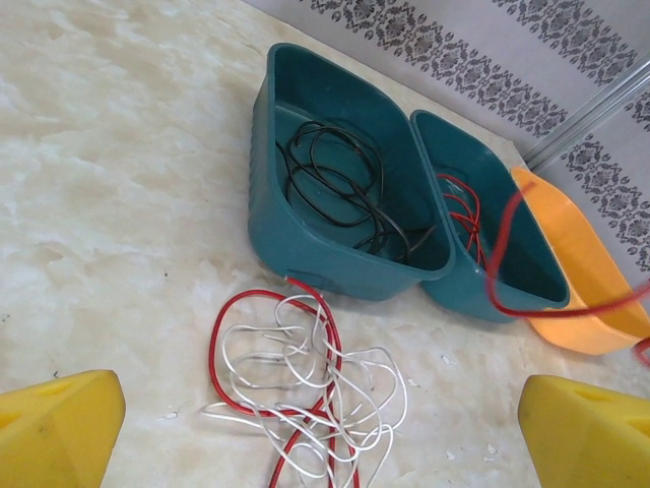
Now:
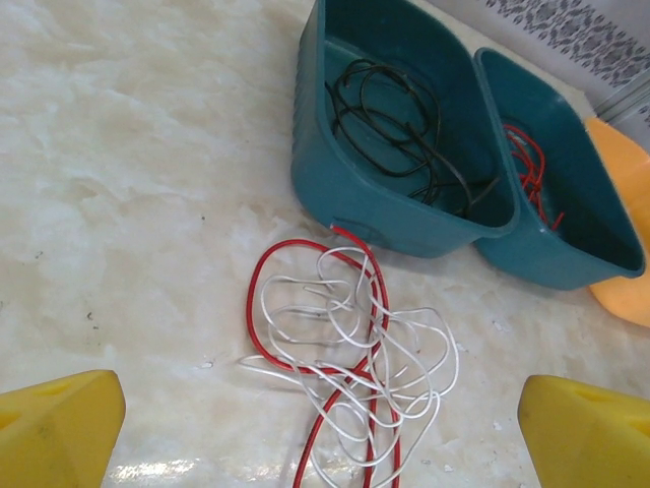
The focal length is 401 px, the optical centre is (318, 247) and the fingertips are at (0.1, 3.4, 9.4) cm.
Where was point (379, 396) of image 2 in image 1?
[337, 433]
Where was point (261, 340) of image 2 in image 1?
[223, 387]
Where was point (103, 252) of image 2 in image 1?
[69, 312]
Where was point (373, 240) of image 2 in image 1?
[326, 287]
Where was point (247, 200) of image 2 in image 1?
[207, 256]
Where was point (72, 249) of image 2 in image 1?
[39, 311]
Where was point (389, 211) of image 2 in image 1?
[337, 262]
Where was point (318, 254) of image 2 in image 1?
[275, 303]
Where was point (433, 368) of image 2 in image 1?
[383, 403]
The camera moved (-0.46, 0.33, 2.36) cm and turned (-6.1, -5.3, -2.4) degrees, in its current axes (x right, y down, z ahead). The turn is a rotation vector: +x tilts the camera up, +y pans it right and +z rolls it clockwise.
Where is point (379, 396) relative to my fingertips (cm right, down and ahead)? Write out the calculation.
In image 1: (337, 433)
Lens distortion: small, but there's too little parallax to triangulate reliably
Depth by eye ≈ 23.0 cm
Right of the camera = (x − centre x) × depth / focal length = (379 − 318) × 23.0 / 401 = 3.5 cm
Down from the camera = (y − centre y) × depth / focal length = (396 − 247) × 23.0 / 401 = 8.5 cm
From the fingertips = (right, down, depth) − fingertips = (3.5, 8.5, 23.0) − (0.1, 3.4, 9.4) = (3.4, 5.1, 13.6) cm
Is that point where the fingertips would close? no
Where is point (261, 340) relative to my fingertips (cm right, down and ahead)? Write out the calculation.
In image 1: (223, 387)
Lens distortion: small
With the camera's turn undone = (223, 387) rotated by (6.1, 5.3, 2.4) degrees = (259, 336)
Disparity in y = 336 − 340 = -4 px, too small to triangulate
Depth by eye ≈ 21.4 cm
Right of the camera = (x − centre x) × depth / focal length = (261 − 318) × 21.4 / 401 = -3.0 cm
Down from the camera = (y − centre y) × depth / focal length = (340 − 247) × 21.4 / 401 = 5.0 cm
From the fingertips = (right, down, depth) − fingertips = (-3.0, 5.0, 21.4) − (0.1, 3.4, 9.4) = (-3.1, 1.6, 12.0) cm
Is that point where the fingertips would close? no
